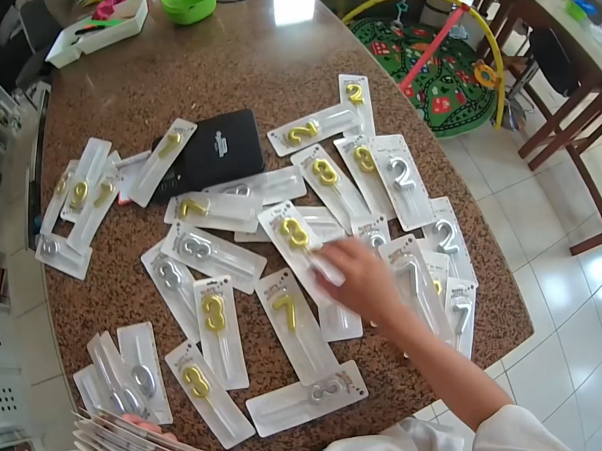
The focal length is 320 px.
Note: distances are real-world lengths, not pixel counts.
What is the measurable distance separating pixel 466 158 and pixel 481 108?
0.298 metres

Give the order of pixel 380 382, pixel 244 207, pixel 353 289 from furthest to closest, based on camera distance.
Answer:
pixel 244 207 → pixel 380 382 → pixel 353 289

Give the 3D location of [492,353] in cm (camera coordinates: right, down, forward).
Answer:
(30.2, 19.5, 40.7)

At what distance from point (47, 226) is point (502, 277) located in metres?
0.846

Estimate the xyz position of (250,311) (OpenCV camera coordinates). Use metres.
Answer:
(-0.072, 0.121, 0.438)

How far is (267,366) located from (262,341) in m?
0.037

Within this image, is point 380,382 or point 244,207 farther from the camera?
point 244,207

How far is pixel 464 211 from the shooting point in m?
0.489

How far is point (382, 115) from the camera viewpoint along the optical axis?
0.561m

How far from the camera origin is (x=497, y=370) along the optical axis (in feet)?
3.804

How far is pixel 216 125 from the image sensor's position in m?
0.516

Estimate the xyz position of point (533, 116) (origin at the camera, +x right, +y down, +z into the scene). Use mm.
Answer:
(1506, -764, 1607)

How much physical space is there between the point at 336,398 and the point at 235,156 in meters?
0.397

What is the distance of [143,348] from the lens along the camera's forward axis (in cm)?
41.7

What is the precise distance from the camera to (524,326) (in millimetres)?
419

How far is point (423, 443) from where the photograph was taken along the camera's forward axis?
0.355 meters

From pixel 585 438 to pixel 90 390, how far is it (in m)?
2.163

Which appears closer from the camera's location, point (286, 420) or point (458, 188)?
point (286, 420)

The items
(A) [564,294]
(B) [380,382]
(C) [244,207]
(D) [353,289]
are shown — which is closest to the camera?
(D) [353,289]

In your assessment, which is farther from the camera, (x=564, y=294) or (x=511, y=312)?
(x=564, y=294)

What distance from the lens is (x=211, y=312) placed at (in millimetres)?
429

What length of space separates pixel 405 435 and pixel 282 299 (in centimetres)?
26.4

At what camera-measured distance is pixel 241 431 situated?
372 millimetres
